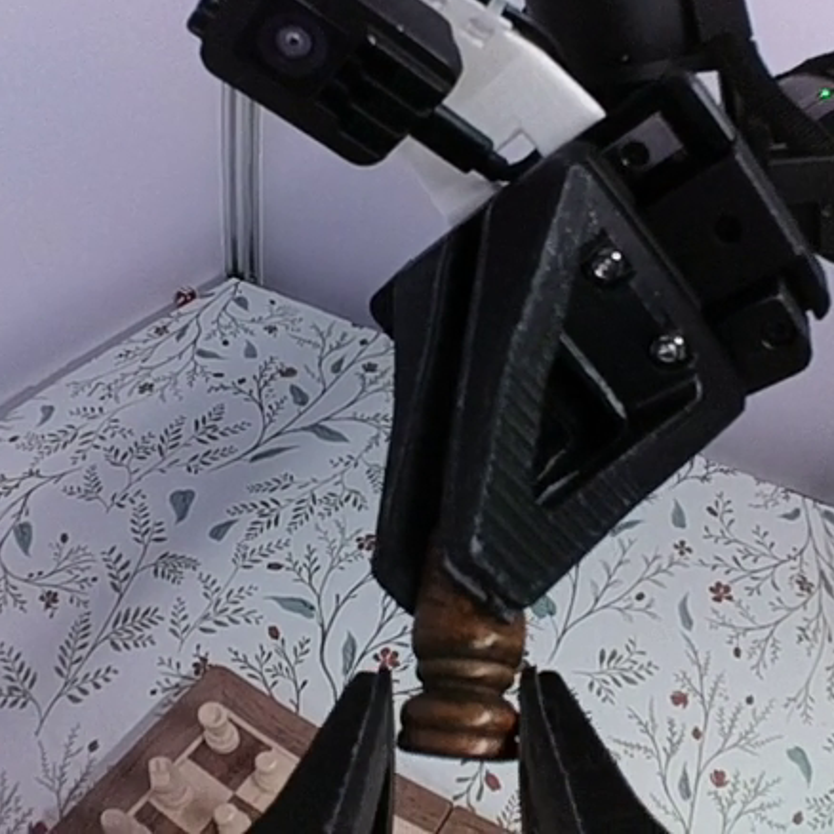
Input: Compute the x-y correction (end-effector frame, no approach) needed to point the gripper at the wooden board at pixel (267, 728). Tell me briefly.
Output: About 9.3 centimetres to the left and 19.3 centimetres down.
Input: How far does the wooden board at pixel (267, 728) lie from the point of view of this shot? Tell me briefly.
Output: Around 27.8 centimetres.
